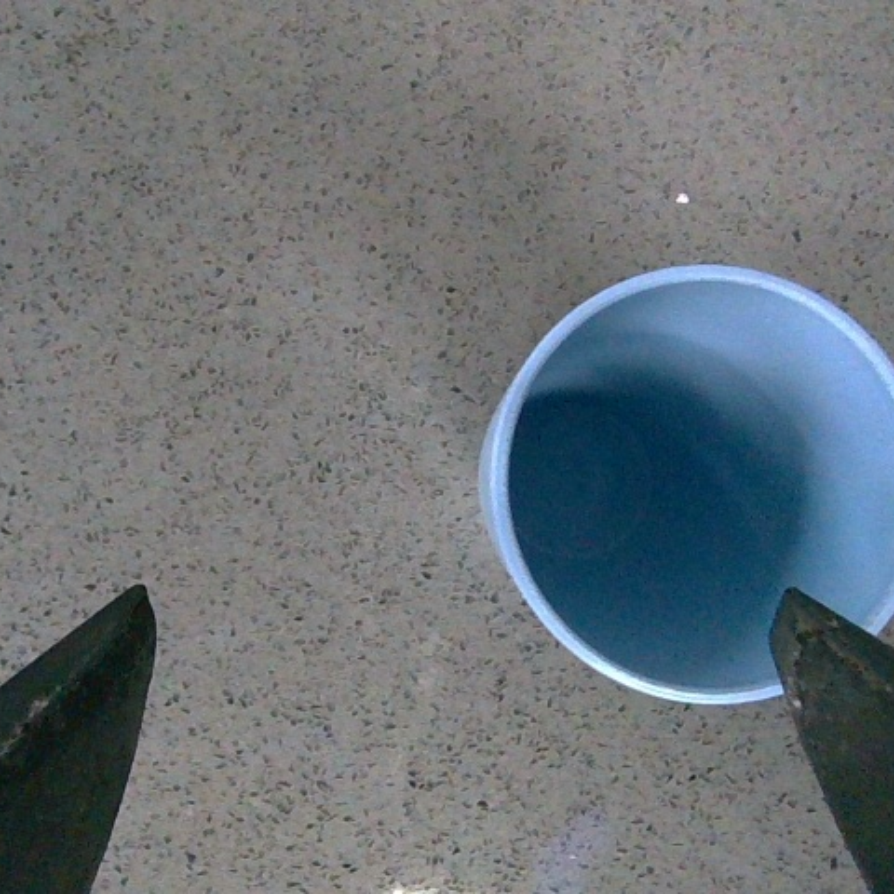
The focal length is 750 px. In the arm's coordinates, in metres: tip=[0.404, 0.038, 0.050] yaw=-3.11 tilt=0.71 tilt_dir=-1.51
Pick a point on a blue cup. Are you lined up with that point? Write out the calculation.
Blue cup: pixel (725, 498)
Spot straight below the gripper: (416, 603)
Error right in the image ≈ 0.078 m
Error up in the image ≈ 0.029 m
Image right, in the arm's axes = (cos(yaw), sin(yaw)) = (cos(-3.11), sin(-3.11)) = (-1.000, -0.032)
Image up, in the arm's axes = (-sin(yaw), cos(yaw)) = (0.032, -1.000)
Move = error right × image right + error up × image up = 0.078 × (-1.000, -0.032) + 0.029 × (0.032, -1.000) = (-0.077, -0.031) m
Target = tip + move = (0.404, 0.038) + (-0.077, -0.031) = (0.327, 0.007) m
Length of the move = √((-0.077)² + (-0.031)²) = 0.083 m
Lined up (within 0.02 m)? 0.083 ≥ 0.02, so no
